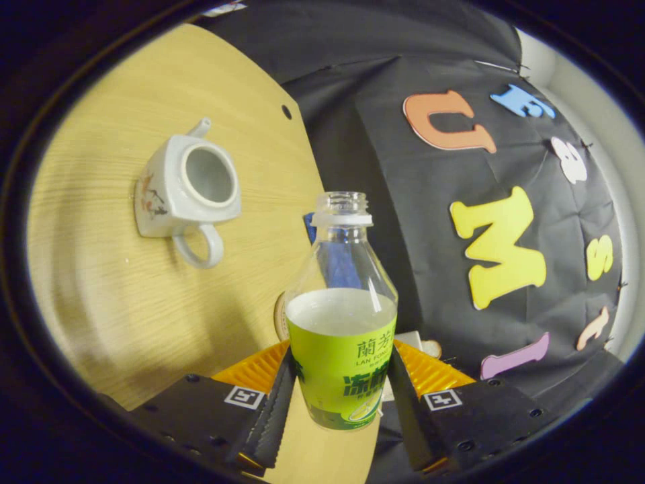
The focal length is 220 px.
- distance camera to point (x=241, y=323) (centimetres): 20.7
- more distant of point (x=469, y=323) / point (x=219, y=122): point (x=469, y=323)
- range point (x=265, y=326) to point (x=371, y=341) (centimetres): 19.1
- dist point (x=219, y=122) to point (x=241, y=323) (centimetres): 32.9
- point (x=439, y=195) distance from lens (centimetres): 55.2
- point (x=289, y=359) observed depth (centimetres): 10.7
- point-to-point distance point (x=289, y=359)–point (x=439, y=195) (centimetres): 61.6
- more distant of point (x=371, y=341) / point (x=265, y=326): point (x=265, y=326)
